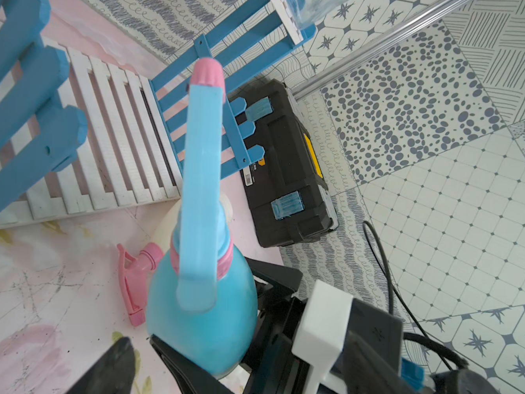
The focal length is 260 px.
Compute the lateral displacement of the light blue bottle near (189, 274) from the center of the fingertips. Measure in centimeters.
left: 1.7
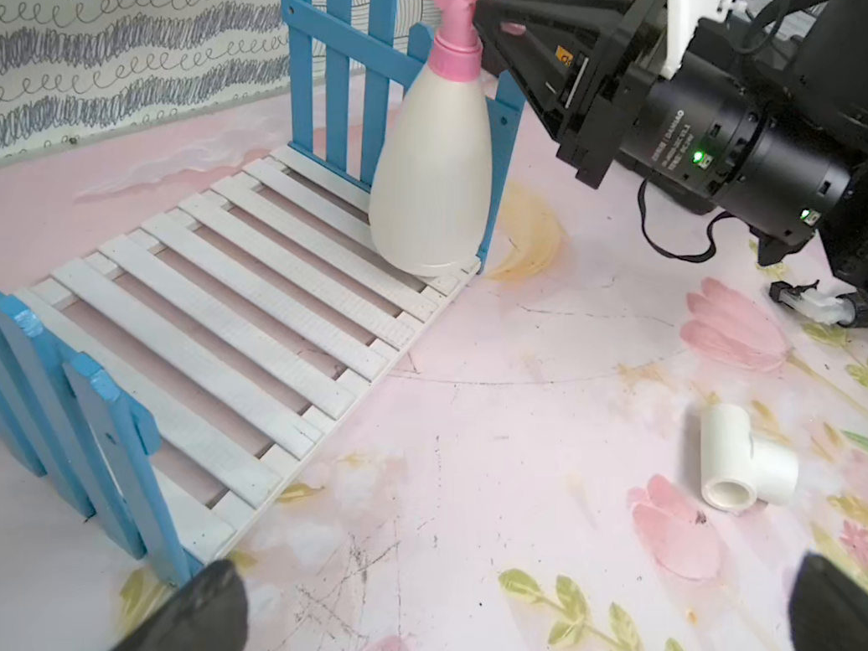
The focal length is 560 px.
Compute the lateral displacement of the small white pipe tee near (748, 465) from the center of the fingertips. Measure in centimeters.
right: 15.3
